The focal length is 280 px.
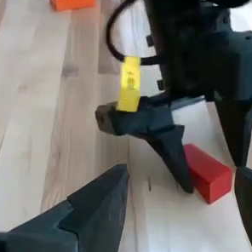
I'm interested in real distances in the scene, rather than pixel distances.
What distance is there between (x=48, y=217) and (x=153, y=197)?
7.59 inches

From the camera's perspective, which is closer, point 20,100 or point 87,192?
point 87,192

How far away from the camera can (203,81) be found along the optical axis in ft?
0.68

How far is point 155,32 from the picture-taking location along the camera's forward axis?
22.3cm

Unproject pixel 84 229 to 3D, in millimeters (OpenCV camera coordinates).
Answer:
(-9, 23, 62)

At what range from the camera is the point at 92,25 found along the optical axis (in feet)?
1.39

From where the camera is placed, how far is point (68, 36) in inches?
15.82

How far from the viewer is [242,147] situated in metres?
0.26

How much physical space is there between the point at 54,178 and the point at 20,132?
6.5cm

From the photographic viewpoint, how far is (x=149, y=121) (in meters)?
0.20

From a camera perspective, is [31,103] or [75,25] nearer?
[31,103]

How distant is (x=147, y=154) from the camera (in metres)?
0.28

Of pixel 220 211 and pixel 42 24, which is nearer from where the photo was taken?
pixel 220 211

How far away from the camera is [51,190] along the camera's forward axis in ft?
0.81

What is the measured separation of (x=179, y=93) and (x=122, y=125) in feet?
0.20

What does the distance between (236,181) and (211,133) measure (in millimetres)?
212

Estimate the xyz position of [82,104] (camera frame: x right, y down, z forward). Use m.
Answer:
(-0.048, -0.024, 0.319)
